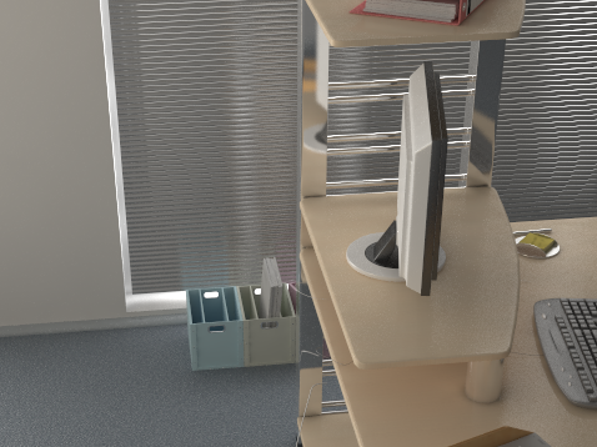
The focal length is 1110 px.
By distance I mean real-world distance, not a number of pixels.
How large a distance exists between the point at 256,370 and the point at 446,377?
1.42 metres

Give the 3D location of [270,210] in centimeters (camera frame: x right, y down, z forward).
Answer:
(-10, -5, 413)

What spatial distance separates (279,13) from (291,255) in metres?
0.93

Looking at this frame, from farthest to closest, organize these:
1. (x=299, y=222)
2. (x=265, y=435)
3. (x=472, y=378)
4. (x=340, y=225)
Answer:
(x=265, y=435)
(x=299, y=222)
(x=340, y=225)
(x=472, y=378)

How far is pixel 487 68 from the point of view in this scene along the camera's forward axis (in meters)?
3.00

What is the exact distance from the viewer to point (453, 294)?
261cm

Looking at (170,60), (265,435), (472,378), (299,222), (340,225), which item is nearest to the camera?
(472,378)

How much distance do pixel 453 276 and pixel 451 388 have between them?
0.96 feet

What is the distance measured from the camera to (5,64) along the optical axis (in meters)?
3.67

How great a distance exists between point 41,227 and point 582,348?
2.08 meters

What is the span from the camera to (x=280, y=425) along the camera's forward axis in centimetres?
361

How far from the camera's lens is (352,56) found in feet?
12.8

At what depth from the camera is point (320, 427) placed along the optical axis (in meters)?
3.37

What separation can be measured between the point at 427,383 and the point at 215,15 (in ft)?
5.65

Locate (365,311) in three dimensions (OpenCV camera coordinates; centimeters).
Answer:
(15, 20, 253)

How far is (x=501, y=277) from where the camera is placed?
2.68 m

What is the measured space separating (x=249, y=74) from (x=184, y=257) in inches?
29.3

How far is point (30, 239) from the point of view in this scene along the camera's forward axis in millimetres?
3954

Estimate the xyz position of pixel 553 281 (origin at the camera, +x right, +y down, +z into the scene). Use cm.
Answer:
(68, 16, 298)

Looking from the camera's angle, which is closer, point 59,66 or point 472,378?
point 472,378

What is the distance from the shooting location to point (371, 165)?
4.11 metres

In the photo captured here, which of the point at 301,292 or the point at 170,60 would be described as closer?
the point at 301,292

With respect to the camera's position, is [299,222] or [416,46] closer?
[299,222]
